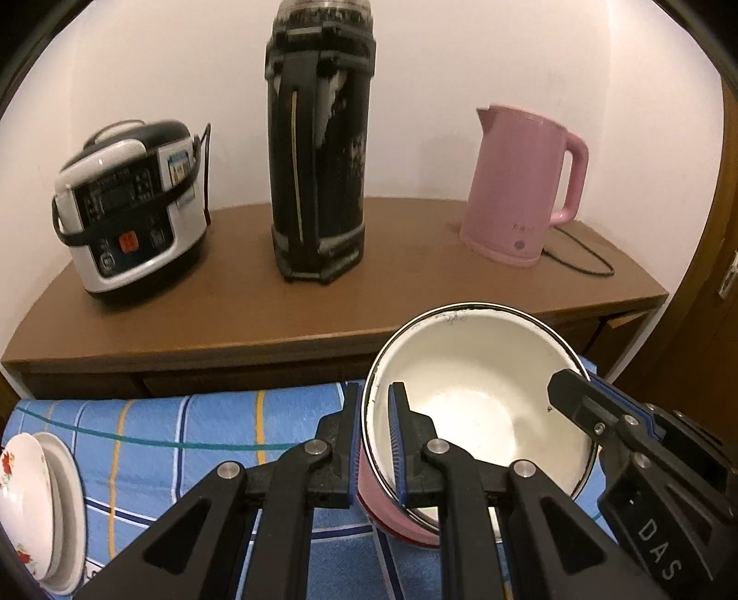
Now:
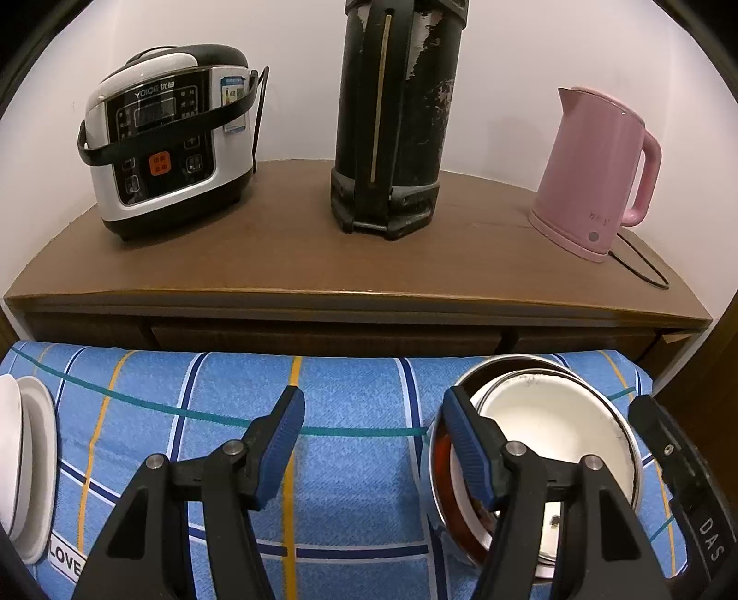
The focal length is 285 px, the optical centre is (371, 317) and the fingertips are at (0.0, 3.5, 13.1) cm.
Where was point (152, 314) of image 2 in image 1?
[142, 370]
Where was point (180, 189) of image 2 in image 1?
[149, 260]
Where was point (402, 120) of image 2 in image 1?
[318, 186]
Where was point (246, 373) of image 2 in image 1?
[223, 408]
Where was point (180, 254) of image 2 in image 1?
[157, 317]
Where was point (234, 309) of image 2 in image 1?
[206, 360]
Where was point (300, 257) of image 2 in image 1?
[251, 310]
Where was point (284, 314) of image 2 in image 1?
[244, 359]
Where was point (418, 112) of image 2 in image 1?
[334, 170]
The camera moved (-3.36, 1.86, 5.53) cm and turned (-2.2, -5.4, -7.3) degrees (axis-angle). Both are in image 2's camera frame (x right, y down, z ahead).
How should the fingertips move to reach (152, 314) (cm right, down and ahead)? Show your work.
Same point in image 1: (142, 370)
Lens distortion: too large to triangulate
Depth by eye ≈ 18.9 cm
Right of the camera ≈ -18.6 cm
Down from the camera ≈ -0.3 cm
From the fingertips = (right, down, depth) - fingertips = (-18.6, -0.3, 18.9) - (0.0, 3.5, 13.1) = (-18.6, -3.8, 5.8) cm
Would the fingertips close on that exact spot? no
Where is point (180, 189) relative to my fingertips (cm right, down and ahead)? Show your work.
Same point in image 1: (149, 260)
Lens distortion: too large to triangulate
Depth by eye ≈ 20.4 cm
Right of the camera ≈ -18.1 cm
Down from the camera ≈ -12.1 cm
From the fingertips = (right, down, depth) - fingertips = (-18.1, -12.1, 20.4) - (0.0, 3.5, 13.1) = (-18.1, -15.6, 7.3) cm
Would the fingertips close on that exact spot? no
